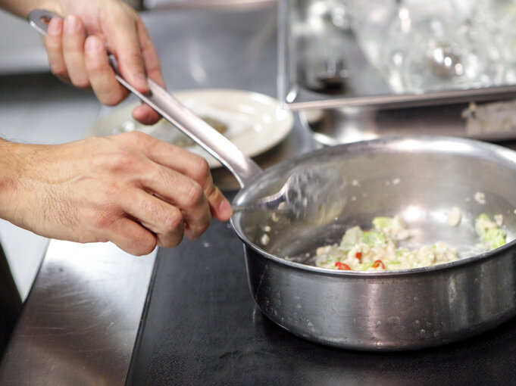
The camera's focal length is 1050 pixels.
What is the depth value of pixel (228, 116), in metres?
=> It's about 1.128 metres away.
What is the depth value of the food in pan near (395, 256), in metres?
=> It's about 0.834 metres away.
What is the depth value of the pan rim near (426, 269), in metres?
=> It's about 0.695 metres away.
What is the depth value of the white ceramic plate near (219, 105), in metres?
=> It's about 1.169 metres away.
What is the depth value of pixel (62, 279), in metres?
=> It's about 0.871 metres away.
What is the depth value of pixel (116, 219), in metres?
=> It's about 0.733 metres away.
